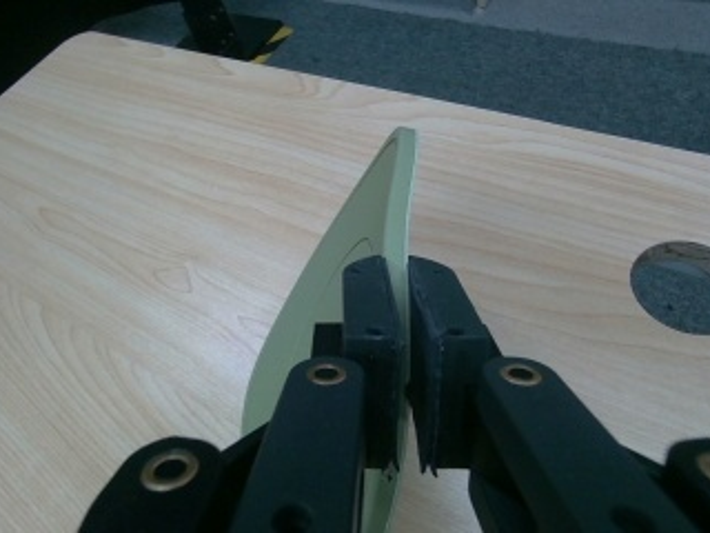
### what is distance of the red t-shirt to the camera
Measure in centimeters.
no red t-shirt visible

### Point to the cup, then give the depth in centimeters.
cup not found

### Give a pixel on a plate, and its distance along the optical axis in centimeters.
(371, 236), 13.9 cm

